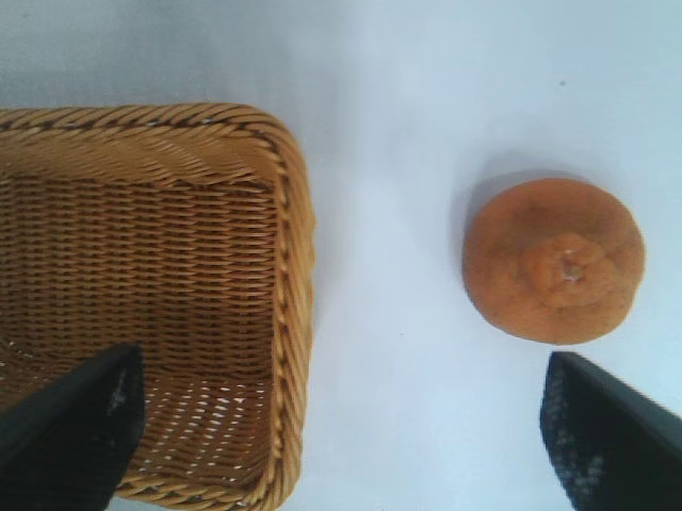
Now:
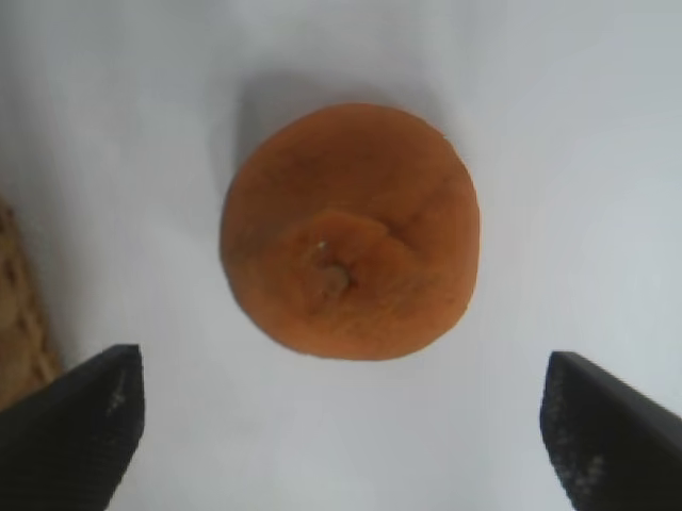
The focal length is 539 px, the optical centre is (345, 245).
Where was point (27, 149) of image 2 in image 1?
[335, 176]
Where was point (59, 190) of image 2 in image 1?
[347, 204]
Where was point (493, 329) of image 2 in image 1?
[620, 347]
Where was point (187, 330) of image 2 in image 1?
[402, 311]
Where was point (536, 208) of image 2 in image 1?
[663, 268]
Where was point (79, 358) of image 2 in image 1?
[320, 317]
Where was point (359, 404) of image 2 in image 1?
[510, 386]
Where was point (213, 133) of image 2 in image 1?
[459, 186]
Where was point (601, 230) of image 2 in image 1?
out of view
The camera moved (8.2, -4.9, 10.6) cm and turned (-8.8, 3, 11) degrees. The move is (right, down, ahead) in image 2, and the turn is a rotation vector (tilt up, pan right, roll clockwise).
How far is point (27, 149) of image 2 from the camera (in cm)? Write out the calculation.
In image 1: (335, 176)
Lens distortion: small
Without the rotation = (335, 176) rotated by (8.8, -3, -11) degrees = (284, 96)
Shift in x = 284 - 27 = 257 px
Pixels from centre = 284 - 345 = -61 px
Depth = (focal length × move right - pixels from centre × move ahead) / shift = (539 × 8.2 - (-61) × 10.6) / 257 = (4419.8 - (-646.6)) / 257 = 5066.4 / 257 = 19.7 cm
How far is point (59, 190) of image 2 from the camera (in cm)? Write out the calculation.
In image 1: (347, 204)
Lens distortion: small
Without the rotation = (347, 204) rotated by (8.8, -3, -11) degrees = (302, 123)
Shift in x = 302 - 59 = 243 px
Pixels from centre = 302 - 345 = -43 px
Depth = (focal length × move right - pixels from centre × move ahead) / shift = (539 × 8.2 - (-43) × 10.6) / 243 = (4419.8 - (-455.8)) / 243 = 4875.6 / 243 = 20.1 cm
